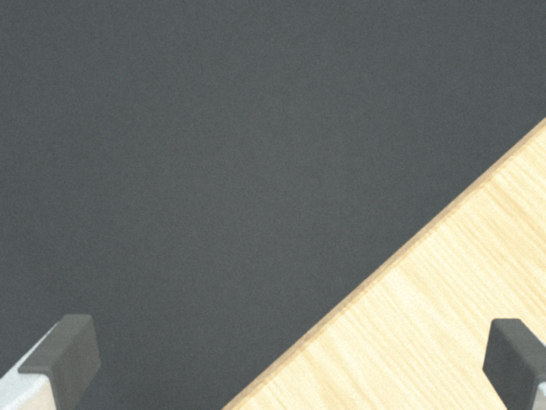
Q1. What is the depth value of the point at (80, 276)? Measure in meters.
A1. around 1.072 meters

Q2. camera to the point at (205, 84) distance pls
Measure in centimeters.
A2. around 122.9 centimeters

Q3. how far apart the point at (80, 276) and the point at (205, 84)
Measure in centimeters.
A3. around 64.7 centimeters

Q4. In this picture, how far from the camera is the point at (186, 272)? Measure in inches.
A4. around 42.9 inches

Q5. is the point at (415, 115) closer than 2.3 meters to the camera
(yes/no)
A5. yes

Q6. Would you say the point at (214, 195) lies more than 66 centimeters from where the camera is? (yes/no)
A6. yes

